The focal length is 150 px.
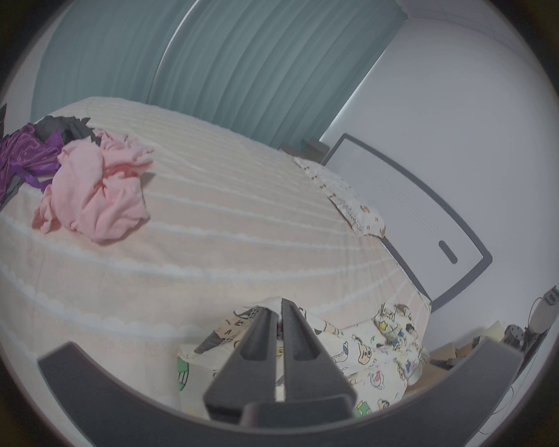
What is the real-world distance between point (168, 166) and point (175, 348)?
1.249 ft

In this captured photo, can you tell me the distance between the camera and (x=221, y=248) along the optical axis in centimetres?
23.9

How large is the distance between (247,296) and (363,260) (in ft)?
1.503

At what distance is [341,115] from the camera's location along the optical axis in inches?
51.01

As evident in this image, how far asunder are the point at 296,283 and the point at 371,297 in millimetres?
261

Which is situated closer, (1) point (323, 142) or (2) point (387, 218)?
(2) point (387, 218)

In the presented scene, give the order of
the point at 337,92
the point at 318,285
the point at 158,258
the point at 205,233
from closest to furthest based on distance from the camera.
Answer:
the point at 158,258, the point at 205,233, the point at 318,285, the point at 337,92

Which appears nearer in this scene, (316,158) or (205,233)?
(205,233)

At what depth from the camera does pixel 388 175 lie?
888 mm

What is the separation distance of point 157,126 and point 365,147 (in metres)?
1.371

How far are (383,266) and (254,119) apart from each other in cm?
144.2

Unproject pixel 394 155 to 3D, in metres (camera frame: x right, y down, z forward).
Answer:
(0.845, -0.496, 0.868)

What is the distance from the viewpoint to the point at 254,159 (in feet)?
2.230

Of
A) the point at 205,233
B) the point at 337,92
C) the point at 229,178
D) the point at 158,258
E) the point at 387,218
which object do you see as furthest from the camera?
the point at 337,92

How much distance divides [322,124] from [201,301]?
1818 millimetres

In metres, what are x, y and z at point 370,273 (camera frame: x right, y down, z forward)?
(0.314, 0.171, 0.452)

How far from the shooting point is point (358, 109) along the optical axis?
1124 millimetres

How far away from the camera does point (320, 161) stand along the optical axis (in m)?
1.422

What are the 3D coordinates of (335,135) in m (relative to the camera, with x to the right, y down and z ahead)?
(0.575, -0.896, 1.342)

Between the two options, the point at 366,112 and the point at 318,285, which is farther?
the point at 366,112

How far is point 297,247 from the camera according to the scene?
352 millimetres

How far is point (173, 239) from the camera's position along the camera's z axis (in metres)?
0.202

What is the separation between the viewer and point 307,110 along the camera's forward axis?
1303mm
